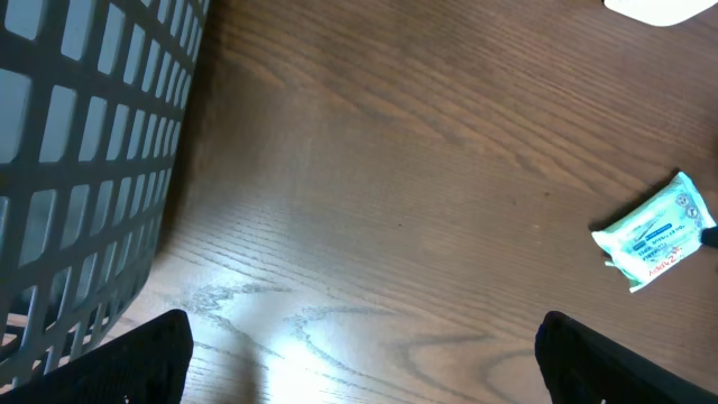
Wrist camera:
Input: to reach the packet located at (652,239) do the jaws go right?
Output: Yes.
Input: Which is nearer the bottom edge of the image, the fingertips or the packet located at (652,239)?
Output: The fingertips are nearer the bottom of the image than the packet located at (652,239).
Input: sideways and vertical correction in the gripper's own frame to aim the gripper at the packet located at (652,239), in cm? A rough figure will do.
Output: Move 32 cm to the right and 14 cm down.
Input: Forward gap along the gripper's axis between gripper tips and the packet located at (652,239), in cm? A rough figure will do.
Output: Still 27 cm.
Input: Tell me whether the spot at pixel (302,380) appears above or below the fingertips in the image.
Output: The spot at pixel (302,380) appears below the fingertips in the image.
